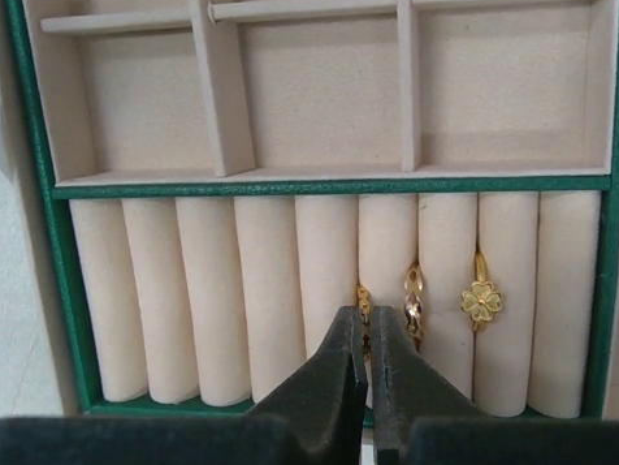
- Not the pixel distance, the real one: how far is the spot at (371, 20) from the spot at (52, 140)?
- Roughly 9.0 centimetres in a straight line.
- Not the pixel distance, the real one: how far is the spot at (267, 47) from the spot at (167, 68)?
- Roughly 2.9 centimetres in a straight line.
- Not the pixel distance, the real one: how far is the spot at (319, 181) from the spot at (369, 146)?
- Roughly 2.0 centimetres in a straight line.
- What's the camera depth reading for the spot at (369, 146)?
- Depth: 15.3 centimetres.
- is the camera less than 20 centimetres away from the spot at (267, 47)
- Yes.
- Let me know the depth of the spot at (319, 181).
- About 14.3 centimetres.
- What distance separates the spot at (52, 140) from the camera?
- The depth is 15.9 centimetres.
